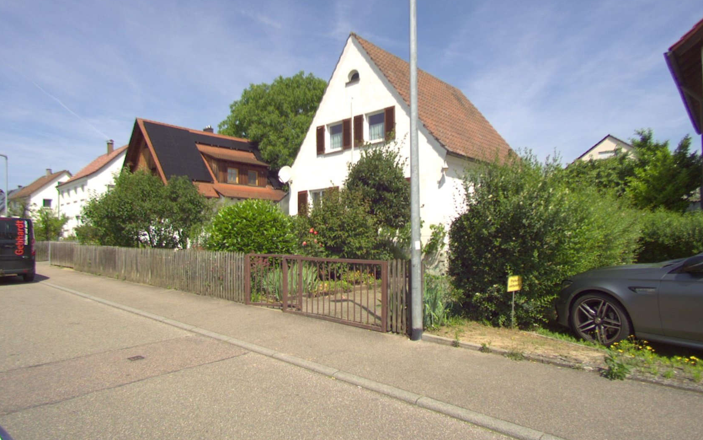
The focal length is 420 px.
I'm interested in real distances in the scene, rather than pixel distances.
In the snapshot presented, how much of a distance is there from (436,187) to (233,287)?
831 cm

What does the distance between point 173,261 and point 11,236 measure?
6.23 m

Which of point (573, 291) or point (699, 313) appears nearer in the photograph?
point (699, 313)

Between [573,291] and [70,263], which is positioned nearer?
[573,291]

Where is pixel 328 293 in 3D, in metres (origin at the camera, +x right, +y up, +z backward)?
(-0.54, -1.68, -9.87)

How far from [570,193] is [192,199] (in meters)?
13.4

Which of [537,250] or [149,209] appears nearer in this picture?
[537,250]

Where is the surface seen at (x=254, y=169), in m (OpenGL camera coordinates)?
(-7.48, 3.80, -32.15)

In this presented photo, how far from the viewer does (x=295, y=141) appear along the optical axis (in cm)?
3248

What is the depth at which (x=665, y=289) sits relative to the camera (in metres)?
4.78

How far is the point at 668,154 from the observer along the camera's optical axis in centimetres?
2052

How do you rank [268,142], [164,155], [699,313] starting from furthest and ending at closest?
1. [268,142]
2. [164,155]
3. [699,313]

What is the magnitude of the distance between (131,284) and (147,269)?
1.08m

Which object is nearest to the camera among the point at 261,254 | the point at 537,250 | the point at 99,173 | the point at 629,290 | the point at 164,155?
the point at 629,290

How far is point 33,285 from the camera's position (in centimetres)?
1217

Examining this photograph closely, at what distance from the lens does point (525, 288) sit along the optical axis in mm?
5919

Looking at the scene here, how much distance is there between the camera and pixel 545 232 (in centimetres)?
564

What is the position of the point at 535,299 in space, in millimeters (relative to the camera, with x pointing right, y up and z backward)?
(2563, -1080, -6011)

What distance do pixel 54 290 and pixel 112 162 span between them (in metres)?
35.0

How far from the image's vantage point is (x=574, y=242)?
5927 mm

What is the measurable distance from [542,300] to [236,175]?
27.8 metres

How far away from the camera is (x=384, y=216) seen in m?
11.8

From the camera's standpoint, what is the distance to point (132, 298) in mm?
9276
